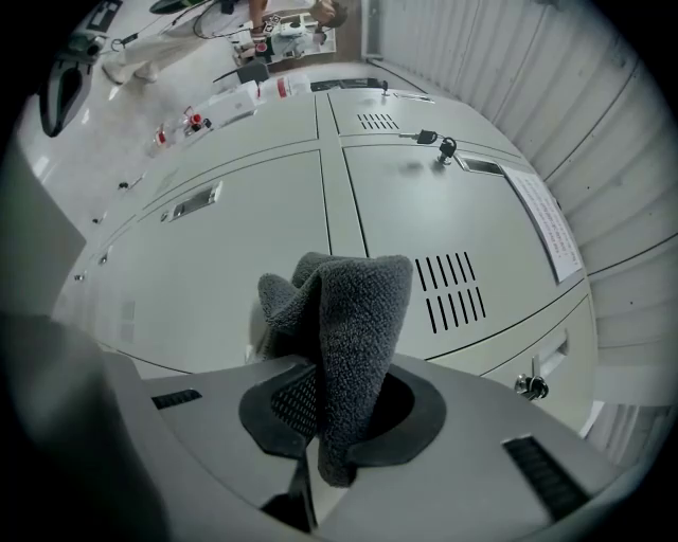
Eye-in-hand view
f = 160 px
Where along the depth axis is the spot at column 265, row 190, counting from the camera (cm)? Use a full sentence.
The z-distance from the camera to the spot at column 265, row 190 is 16.7 cm.

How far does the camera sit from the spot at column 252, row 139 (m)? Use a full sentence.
Relative to the camera, the spot at column 252, row 139 sits at a depth of 0.213 m.

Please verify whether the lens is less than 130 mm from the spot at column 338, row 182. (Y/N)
N

